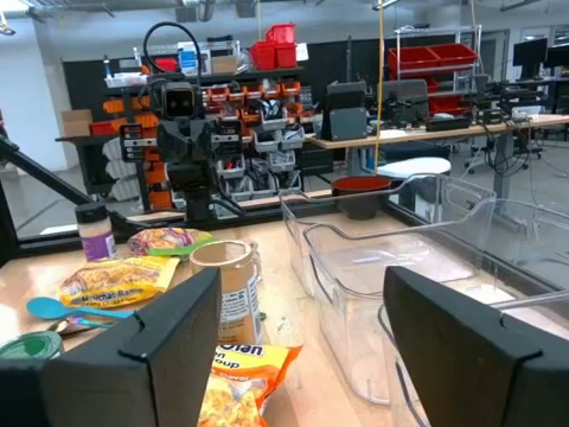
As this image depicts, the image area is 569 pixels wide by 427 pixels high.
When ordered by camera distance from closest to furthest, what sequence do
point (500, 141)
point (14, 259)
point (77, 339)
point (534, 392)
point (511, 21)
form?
1. point (534, 392)
2. point (77, 339)
3. point (14, 259)
4. point (500, 141)
5. point (511, 21)

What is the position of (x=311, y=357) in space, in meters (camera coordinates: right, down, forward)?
(0.025, 0.139, 0.370)

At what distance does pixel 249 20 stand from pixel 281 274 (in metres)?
5.033

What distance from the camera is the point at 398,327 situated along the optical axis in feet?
0.319

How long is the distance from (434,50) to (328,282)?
5.212 meters

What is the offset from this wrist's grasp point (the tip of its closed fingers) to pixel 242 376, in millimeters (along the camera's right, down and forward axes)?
(-38, 106, 181)

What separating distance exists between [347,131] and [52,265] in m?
1.984

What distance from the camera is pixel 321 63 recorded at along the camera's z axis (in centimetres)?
468.8

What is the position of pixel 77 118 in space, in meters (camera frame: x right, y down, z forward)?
(-1.913, -0.881, 3.423)

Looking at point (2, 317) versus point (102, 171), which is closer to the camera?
point (2, 317)

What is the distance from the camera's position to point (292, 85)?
2.305 metres

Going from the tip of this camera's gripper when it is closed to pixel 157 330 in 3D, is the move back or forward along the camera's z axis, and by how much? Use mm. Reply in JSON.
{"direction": "back", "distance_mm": 43}

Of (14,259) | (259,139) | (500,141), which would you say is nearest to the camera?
(14,259)

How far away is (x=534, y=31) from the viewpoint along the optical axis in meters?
5.108

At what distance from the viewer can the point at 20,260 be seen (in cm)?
66.9

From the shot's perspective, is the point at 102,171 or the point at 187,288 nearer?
the point at 187,288

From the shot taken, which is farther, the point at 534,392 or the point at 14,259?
the point at 14,259

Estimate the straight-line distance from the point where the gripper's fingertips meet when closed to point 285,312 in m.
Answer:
0.356

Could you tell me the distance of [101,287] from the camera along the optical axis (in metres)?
0.473

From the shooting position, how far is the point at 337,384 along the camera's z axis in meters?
0.334

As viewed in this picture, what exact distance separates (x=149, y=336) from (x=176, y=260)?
1.787ft

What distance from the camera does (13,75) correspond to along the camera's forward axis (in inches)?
180.72

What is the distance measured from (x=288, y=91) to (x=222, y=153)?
1.786 m

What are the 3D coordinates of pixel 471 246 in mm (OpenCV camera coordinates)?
(226, 40, 475)

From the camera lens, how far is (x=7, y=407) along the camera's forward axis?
3.4 cm

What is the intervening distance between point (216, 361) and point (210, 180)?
467 mm

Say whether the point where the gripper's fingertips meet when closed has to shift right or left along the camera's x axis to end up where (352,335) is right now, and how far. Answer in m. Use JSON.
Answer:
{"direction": "right", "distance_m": 0.046}
